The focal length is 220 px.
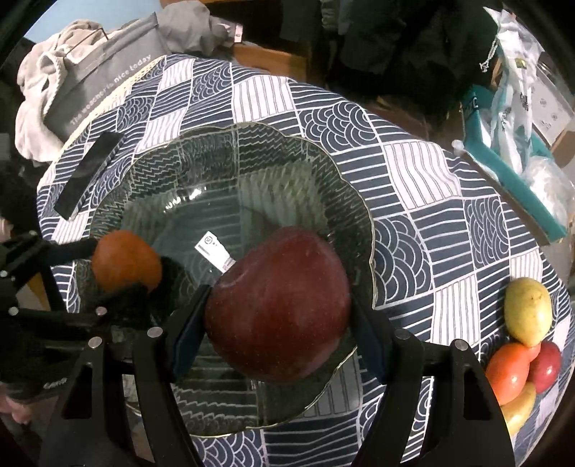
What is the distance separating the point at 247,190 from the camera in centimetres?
20.8

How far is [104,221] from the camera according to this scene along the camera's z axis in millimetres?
180

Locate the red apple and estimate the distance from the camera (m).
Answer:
[279, 305], 0.075 m

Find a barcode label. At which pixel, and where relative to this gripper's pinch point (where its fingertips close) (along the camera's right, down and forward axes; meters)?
(216,253), offset (-0.055, -0.018, 0.057)

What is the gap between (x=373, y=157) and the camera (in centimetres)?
18.7

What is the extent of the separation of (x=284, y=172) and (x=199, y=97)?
0.616ft

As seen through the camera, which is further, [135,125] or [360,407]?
[135,125]

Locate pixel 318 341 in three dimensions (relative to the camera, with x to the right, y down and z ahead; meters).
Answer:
(0.016, 0.042, 0.078)

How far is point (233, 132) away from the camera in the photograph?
229 mm

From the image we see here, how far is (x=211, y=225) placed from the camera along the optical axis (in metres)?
0.20

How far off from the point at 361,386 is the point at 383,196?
154 mm

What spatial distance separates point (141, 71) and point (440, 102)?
681 mm

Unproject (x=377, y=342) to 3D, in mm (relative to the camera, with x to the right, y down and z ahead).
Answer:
(36, 40, 68)

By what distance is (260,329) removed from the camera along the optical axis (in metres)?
0.07

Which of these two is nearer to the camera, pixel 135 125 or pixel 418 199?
pixel 418 199

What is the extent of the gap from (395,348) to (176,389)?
170 millimetres

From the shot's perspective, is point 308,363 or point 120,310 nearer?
point 308,363

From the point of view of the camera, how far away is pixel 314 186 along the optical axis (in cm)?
18.6

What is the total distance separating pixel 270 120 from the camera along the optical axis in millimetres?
227
